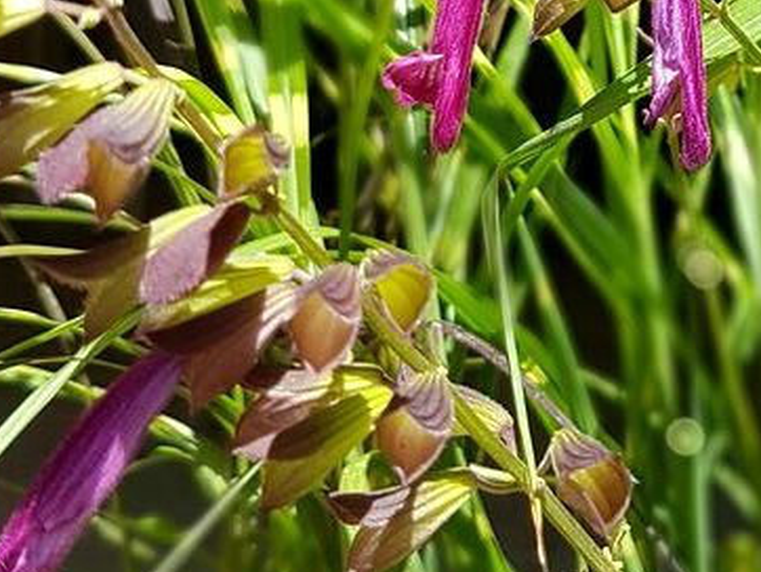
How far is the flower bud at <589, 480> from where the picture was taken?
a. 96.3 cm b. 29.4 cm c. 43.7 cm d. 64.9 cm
b.
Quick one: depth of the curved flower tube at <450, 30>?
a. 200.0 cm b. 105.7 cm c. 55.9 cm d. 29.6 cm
d.
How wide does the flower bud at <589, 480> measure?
0.8 cm
